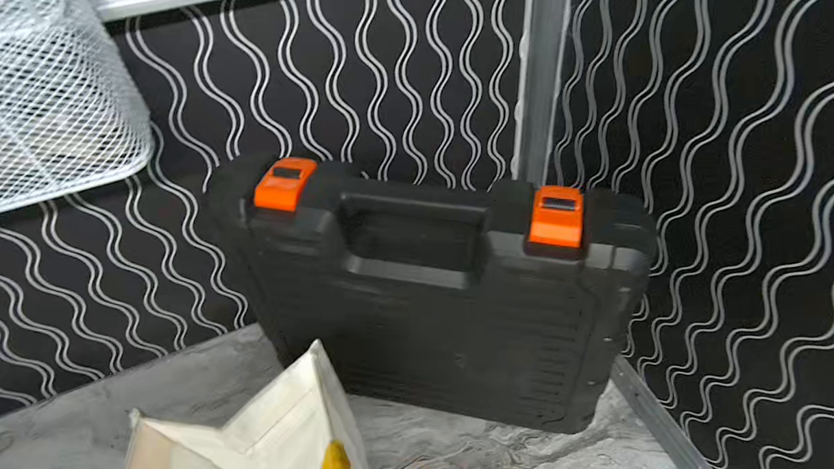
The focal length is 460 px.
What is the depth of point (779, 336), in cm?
38.5
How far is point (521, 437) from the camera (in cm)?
54.8
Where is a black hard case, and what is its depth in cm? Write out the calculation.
Location: (459, 318)
Opposite edges: (247, 277), (629, 315)
Span in pixels = sqrt((629 - 247)**2 + (315 - 277)**2) = 384 px
Actual span ~ 33.7 cm
Distance = focal length * actual span / span in pixels = 460 * 33.7 / 384 = 40.4 cm
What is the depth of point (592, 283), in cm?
35.1
